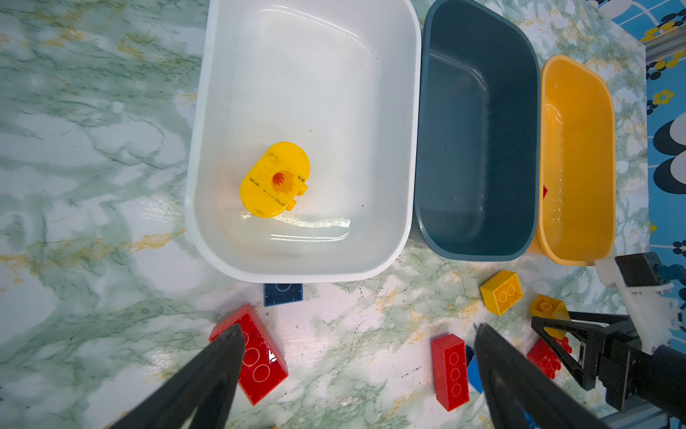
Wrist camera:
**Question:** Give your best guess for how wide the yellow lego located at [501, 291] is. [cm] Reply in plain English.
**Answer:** The yellow lego located at [501, 291] measures 5.5 cm across.

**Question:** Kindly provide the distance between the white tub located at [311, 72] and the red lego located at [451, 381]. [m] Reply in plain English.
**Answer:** As the crow flies, the white tub located at [311, 72] to the red lego located at [451, 381] is 0.345 m.

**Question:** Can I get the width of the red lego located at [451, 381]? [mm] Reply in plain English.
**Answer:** A grasp on the red lego located at [451, 381] requires a jaw opening of about 37 mm.

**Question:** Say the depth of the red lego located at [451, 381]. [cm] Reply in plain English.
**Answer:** The z-distance from the camera to the red lego located at [451, 381] is 26.7 cm.

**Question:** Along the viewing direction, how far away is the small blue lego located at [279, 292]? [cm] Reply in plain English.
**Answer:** From where the picture was taken, the small blue lego located at [279, 292] is about 20.5 cm away.

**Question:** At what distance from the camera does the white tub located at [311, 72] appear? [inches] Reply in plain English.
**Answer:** The white tub located at [311, 72] sits 9.5 in from the camera.

